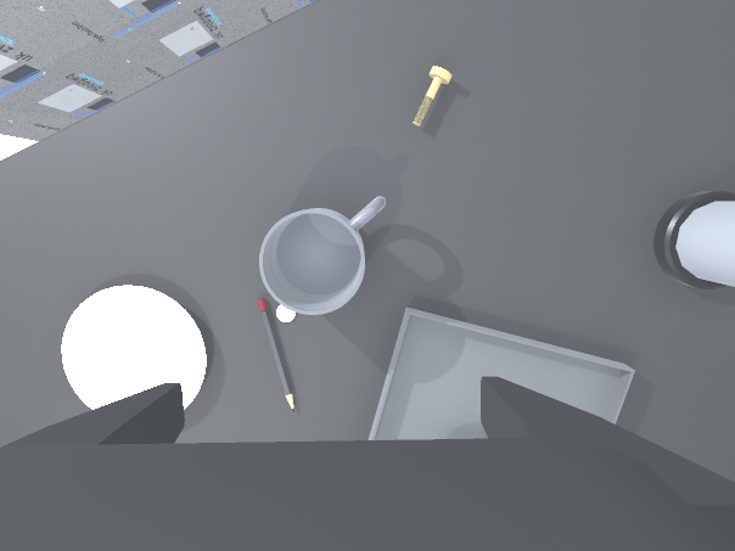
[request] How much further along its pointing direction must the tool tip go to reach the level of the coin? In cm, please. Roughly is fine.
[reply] About 34 cm
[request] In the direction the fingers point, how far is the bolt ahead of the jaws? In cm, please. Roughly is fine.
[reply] About 33 cm
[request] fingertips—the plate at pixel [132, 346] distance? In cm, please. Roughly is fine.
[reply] About 41 cm
